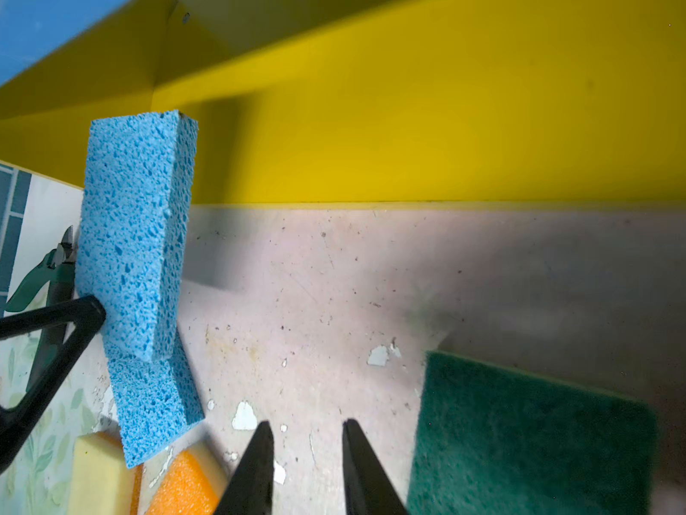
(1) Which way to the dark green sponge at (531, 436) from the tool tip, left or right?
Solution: Confirmed: right.
